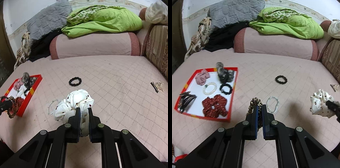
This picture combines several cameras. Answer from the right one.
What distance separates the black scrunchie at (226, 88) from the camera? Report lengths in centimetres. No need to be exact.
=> Estimated at 31 cm.
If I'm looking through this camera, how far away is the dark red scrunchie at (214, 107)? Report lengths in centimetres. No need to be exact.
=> Somewhere near 21 cm.
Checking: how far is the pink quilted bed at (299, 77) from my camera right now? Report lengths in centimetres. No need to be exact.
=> Its depth is about 39 cm.
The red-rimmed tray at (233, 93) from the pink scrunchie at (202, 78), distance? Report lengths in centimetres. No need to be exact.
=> 18 cm or so.
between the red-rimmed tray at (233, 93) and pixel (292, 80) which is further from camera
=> My answer is pixel (292, 80).
